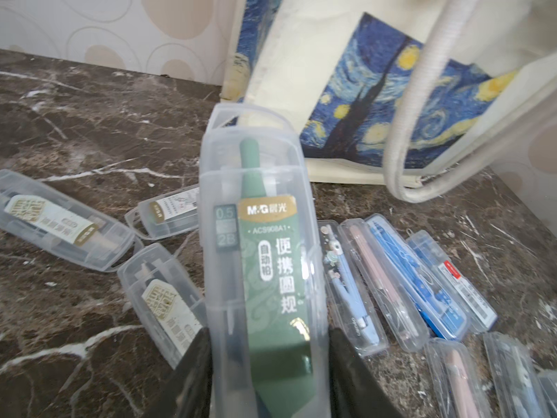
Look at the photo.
the canvas bag at pixel [335, 72] minus the point at [309, 389] depth (millimeters)	119
the point at [452, 376] vs the point at [83, 387] nearer	point at [83, 387]
distance camera to the point at [229, 80] (millimeters)	322
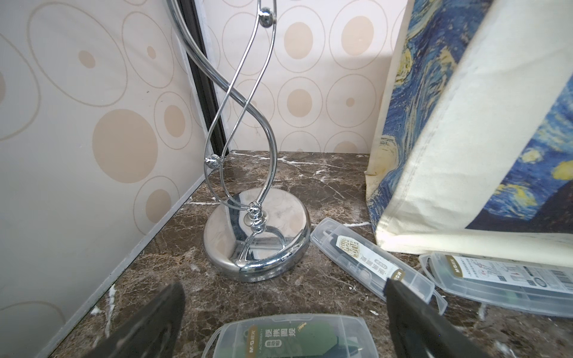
the point at [305, 38] minus the point at [504, 43] depth (millimeters)	279
the point at [91, 72] vs the point at [166, 70] nearer	point at [91, 72]
distance camera to the point at [185, 85] (millimeters)	423
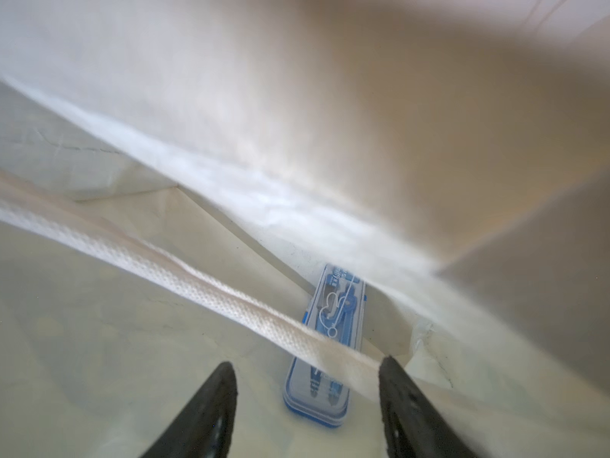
the point at [606, 23] minus the point at [189, 414] depth (millimeters)	82
the point at [454, 425] vs the point at [224, 394] nearer	point at [224, 394]
distance camera to the point at [389, 388] (millimeters)	83
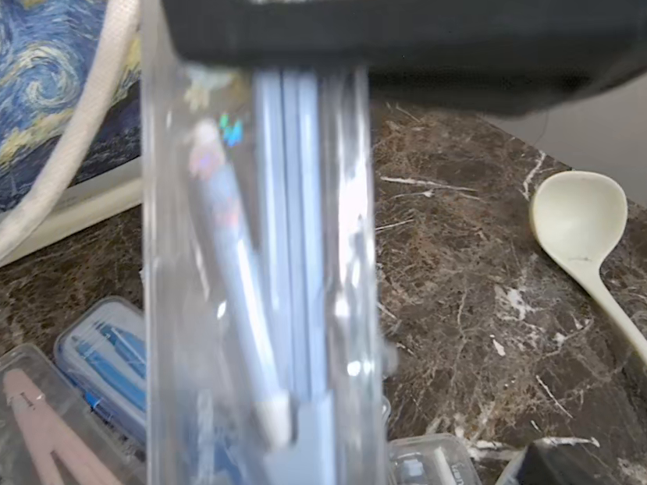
the point at [72, 38] minus the case at pixel [268, 283] depth (millimeters)	146
the point at [62, 82] vs the point at [382, 241] nearer	point at [62, 82]
distance camera to the point at [133, 422] (millimeters)	261
